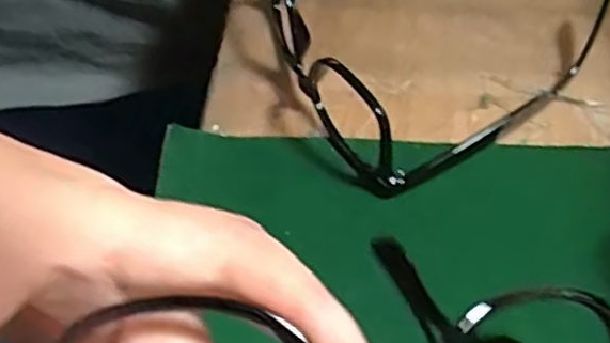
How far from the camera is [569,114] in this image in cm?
34.5

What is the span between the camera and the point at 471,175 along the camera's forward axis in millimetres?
330

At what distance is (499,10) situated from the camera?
38.3 centimetres

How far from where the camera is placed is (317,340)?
6.02 inches

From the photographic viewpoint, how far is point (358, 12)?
393 millimetres

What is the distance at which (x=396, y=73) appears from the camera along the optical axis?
366 mm

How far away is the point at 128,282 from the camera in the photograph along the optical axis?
0.156 m

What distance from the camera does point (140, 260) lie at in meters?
0.155

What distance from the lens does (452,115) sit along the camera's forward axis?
13.81 inches

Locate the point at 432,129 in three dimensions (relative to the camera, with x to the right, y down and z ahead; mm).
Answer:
(60, -20, 349)
